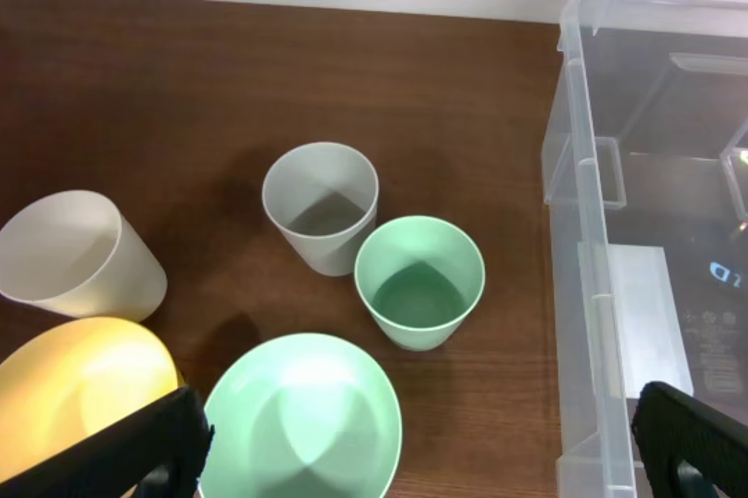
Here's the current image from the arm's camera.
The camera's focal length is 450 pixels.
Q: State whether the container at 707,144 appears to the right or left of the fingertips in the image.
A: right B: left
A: A
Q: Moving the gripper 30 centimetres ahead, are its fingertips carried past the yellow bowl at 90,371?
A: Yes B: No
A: A
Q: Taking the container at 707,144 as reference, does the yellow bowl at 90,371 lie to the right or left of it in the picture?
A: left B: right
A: A
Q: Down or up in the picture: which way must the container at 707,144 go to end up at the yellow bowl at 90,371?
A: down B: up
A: A
